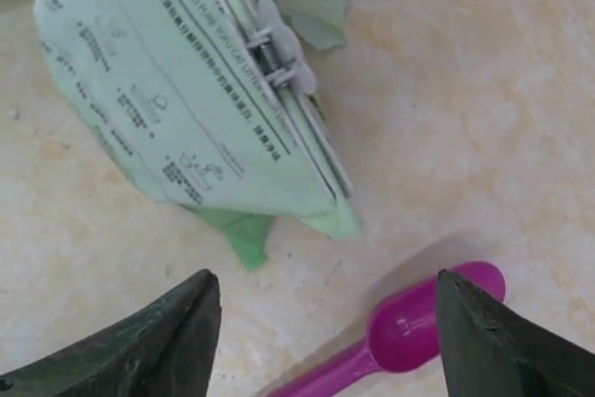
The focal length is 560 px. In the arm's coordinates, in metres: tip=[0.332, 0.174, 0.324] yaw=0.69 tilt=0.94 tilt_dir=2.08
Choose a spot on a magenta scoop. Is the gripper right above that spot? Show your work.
Magenta scoop: at (398, 343)
Going straight down, the gripper lands at: (242, 250)
Gap right in the image ≈ 0.124 m
Gap up in the image ≈ -0.074 m
Image right, in the arm's axes = (cos(yaw), sin(yaw)) = (cos(0.69), sin(0.69)) = (0.771, 0.637)
Image up, in the arm's axes = (-sin(yaw), cos(yaw)) = (-0.637, 0.771)
Move = gap right * image right + gap up * image up = 0.124 * (0.771, 0.637) + (-0.074) * (-0.637, 0.771) = (0.143, 0.022) m
Target = tip + move = (0.332, 0.174) + (0.143, 0.022) = (0.475, 0.196) m
Distance to move = sqrt(0.143^2 + 0.022^2) = 0.145 m
Lined up (within 0.02 m)? 0.145 >= 0.02, so no
